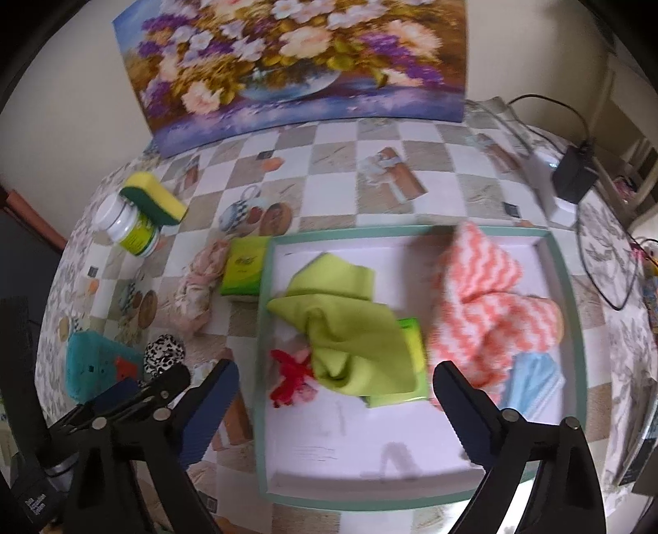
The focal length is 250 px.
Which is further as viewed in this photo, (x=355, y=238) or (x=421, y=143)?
(x=421, y=143)

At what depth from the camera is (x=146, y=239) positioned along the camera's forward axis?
27.5 cm

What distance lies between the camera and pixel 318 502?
14.5 cm

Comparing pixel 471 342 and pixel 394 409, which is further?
pixel 394 409

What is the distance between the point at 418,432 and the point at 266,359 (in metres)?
0.14

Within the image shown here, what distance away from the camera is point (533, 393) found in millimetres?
146

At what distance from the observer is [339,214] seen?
26.3 cm

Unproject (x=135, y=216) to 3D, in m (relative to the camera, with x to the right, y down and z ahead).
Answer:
(-0.262, -0.097, 0.249)

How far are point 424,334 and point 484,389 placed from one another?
70 millimetres

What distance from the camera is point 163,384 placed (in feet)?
0.42

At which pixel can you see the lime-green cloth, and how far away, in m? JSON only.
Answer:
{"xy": [346, 329], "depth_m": 0.188}

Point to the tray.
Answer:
[564,296]

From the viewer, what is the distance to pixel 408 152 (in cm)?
28.6

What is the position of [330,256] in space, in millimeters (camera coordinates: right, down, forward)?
(-3, -30, 232)

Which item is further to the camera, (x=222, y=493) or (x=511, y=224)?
(x=511, y=224)

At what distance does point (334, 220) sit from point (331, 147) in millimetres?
133

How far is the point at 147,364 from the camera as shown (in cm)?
21.1

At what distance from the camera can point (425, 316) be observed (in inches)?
8.17

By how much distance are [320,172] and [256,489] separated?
355 mm

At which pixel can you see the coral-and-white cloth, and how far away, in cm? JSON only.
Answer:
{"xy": [485, 304], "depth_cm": 16.7}
